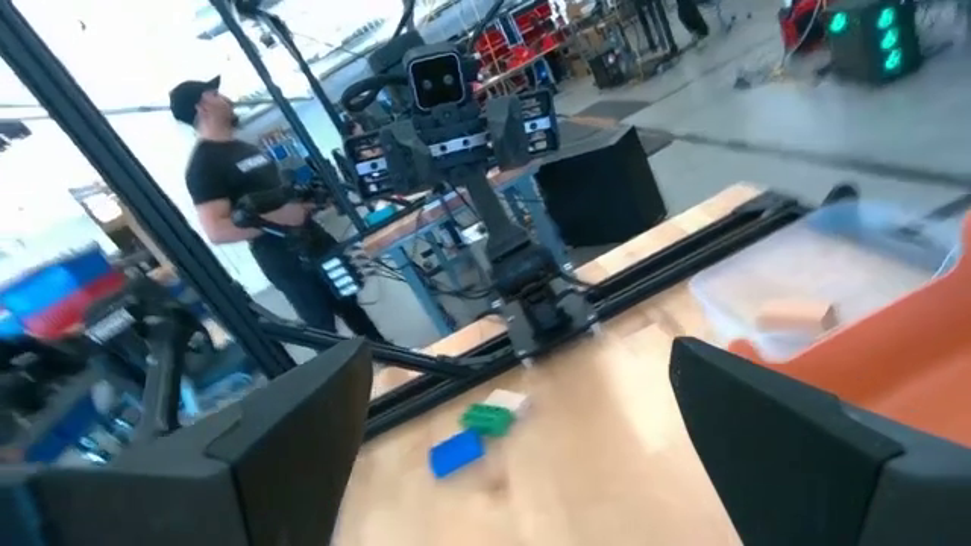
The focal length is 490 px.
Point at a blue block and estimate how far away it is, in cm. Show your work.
Position in the image: (460, 449)
Edge pixels: (431, 465), (481, 440)
Apparent span = √((481 − 431)² + (465 − 440)²) = 56 px
True span ≈ 6.7 cm
Distance from the camera = focal length × true span ÷ apparent span = 490 × 6.7 ÷ 56 = 58.6 cm
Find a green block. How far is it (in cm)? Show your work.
Position in the image: (487, 419)
Edge pixels: (463, 416), (510, 424)
Apparent span = √((510 − 463)² + (424 − 416)²) = 48 px
True span ≈ 6.1 cm
Distance from the camera = focal length × true span ÷ apparent span = 490 × 6.1 ÷ 48 = 62.3 cm
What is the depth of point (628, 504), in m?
0.431
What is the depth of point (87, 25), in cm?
340.1
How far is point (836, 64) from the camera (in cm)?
316.6
